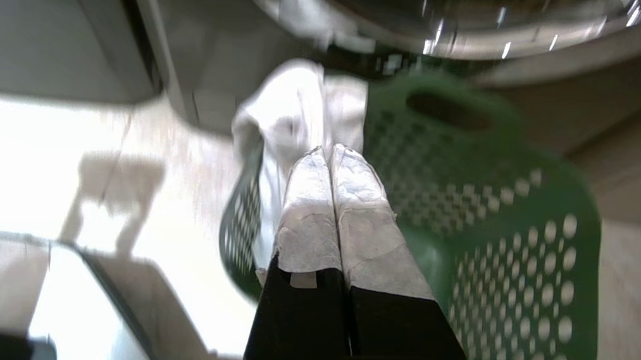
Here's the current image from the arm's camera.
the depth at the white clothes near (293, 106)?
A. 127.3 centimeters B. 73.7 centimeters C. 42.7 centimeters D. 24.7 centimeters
C

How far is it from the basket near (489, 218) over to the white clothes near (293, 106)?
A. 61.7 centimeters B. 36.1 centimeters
B

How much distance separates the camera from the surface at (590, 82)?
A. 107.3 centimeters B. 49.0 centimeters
B

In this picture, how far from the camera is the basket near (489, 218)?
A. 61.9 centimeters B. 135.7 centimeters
A

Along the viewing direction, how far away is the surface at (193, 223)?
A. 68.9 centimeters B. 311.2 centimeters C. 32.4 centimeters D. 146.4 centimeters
A

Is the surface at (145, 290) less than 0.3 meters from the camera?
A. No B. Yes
A

